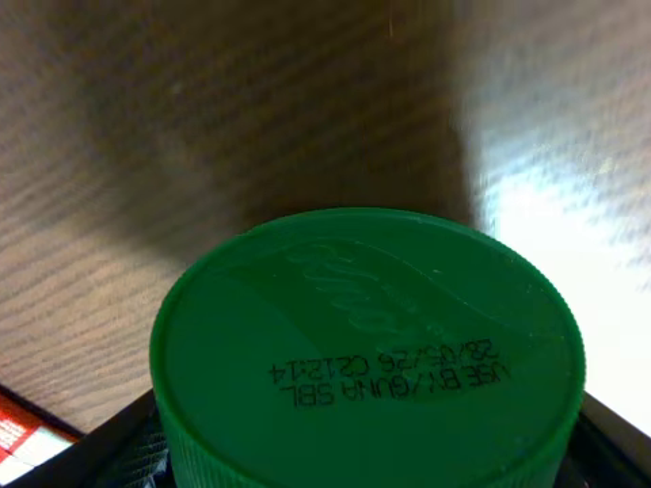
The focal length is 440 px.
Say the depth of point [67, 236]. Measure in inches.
About 4.4 in.
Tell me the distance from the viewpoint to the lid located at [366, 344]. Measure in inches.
About 2.7 in.
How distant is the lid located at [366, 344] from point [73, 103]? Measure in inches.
About 3.0 in.
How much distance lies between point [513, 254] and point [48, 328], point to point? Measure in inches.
About 4.9 in.
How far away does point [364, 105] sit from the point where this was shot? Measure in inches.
About 3.4 in.
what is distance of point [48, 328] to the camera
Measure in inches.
About 5.1 in.
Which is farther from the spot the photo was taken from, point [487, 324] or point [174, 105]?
Point [174, 105].
